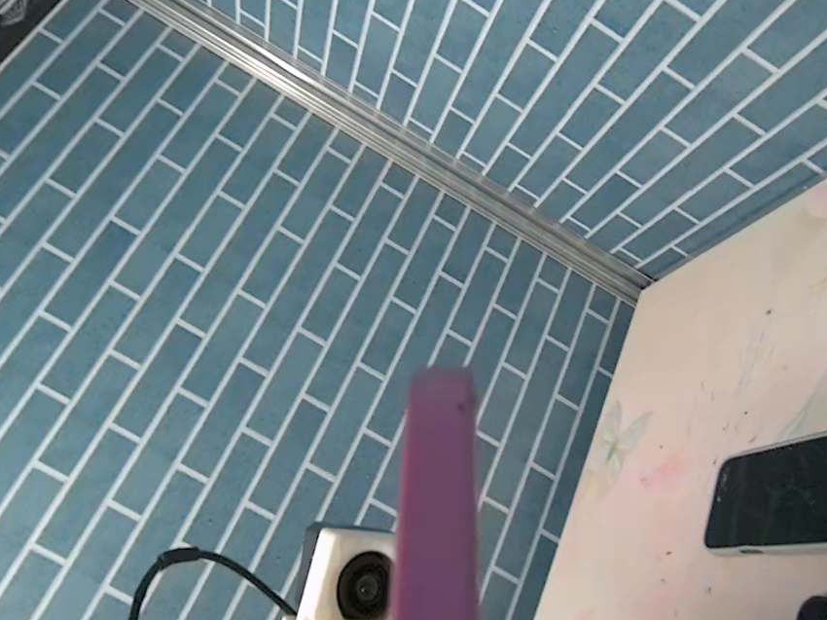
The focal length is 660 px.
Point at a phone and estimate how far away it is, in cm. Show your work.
Position in the image: (800, 495)
Endpoints: (798, 439), (800, 552)
Apparent span = sqrt((800 - 798)^2 + (552 - 439)^2) = 113 px
Real span: about 7.2 cm
Depth = focal length * real span / apparent span = 660 * 7.2 / 113 = 42.1 cm
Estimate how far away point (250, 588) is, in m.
0.693
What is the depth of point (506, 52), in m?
0.692
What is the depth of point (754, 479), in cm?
47.8
